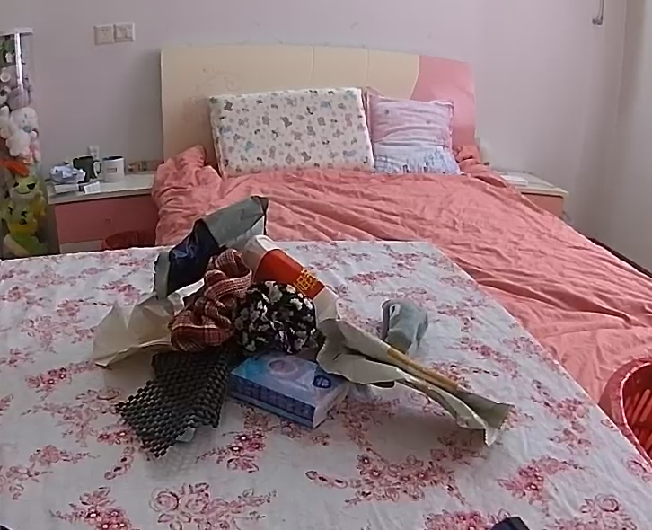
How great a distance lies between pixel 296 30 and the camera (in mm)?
2427

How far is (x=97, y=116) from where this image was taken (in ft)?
7.52

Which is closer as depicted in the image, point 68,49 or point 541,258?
point 541,258

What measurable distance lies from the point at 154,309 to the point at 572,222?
330.7 cm

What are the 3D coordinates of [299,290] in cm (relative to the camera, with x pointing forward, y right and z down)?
(44.1, -2.1, 2.0)

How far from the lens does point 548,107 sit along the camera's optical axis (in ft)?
9.63

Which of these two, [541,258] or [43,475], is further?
[541,258]

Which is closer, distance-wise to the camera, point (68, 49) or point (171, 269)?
point (171, 269)

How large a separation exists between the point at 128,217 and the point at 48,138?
0.63 meters

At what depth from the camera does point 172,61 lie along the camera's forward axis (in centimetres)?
224.9

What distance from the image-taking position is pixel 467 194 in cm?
219.3

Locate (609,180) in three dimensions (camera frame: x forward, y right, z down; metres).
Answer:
(3.156, 1.781, -0.600)

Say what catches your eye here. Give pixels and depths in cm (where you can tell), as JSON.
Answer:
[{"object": "blue tissue pack", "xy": [286, 389], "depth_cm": 36.8}, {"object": "grey rag", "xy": [405, 324], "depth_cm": 43.9}, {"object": "red-and-white tube", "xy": [291, 275], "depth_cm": 44.5}, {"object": "black mesh sheet", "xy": [174, 401]}]

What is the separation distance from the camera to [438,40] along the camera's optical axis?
2.63 m

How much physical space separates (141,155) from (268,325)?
7.340 feet

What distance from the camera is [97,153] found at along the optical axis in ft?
7.69

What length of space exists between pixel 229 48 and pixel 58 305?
6.759 ft

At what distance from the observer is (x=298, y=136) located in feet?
7.52
